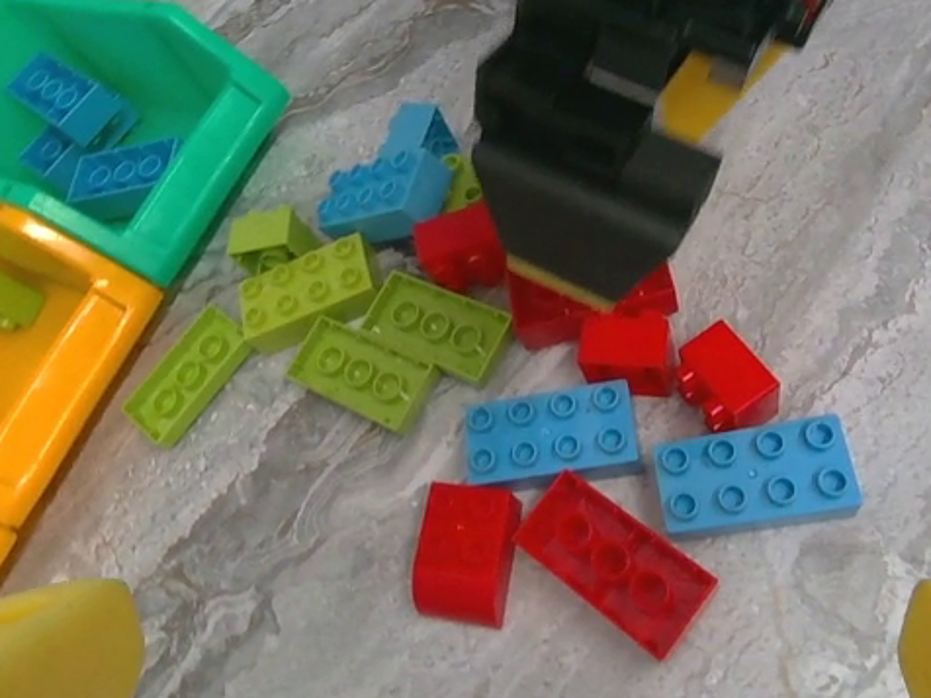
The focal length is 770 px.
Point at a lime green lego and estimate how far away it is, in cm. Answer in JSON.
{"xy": [173, 397], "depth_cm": 35.0}
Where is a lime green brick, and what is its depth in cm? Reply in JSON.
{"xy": [429, 323], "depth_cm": 33.2}
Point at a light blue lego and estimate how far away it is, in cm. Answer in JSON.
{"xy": [767, 476], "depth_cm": 25.6}
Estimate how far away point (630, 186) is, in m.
0.190
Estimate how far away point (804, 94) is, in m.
0.336
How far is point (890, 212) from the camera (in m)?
0.303
